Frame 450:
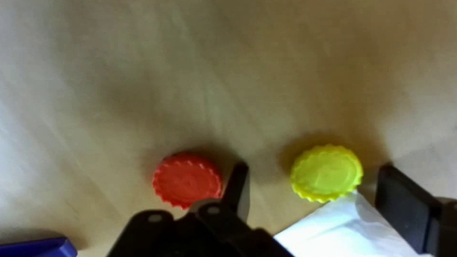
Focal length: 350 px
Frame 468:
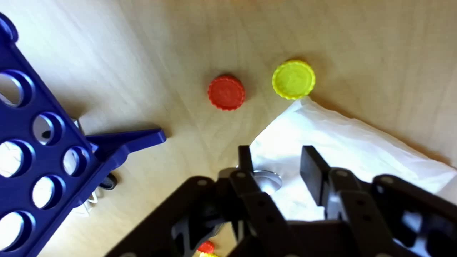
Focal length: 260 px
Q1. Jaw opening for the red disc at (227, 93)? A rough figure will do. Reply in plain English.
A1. Approximately 0.03 m.

